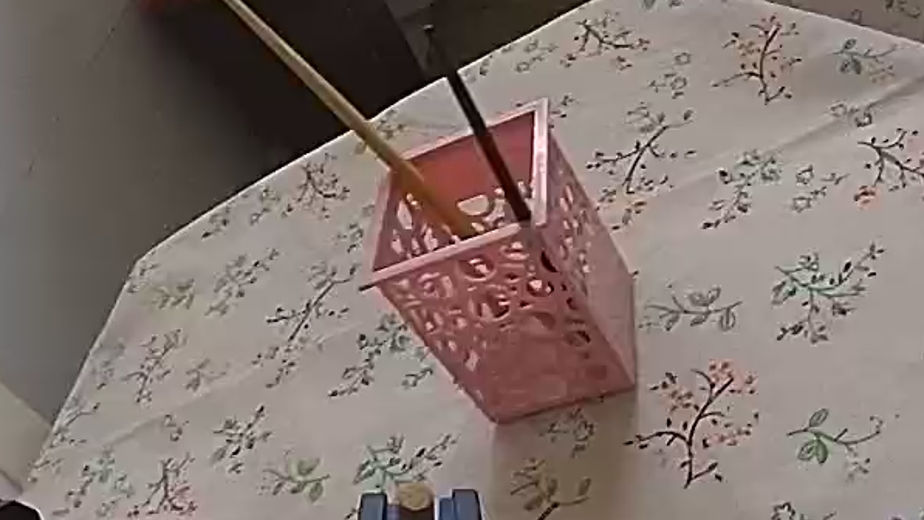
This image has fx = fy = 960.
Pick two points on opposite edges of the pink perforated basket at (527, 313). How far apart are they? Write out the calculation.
Physical span: about 12.1 cm
Opposite edges: (432, 146), (556, 405)
Apparent span = sqrt((556 - 432)^2 + (405 - 146)^2) = 287 px
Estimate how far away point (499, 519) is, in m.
0.382
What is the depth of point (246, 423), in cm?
50.6
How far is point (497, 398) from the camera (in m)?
0.405
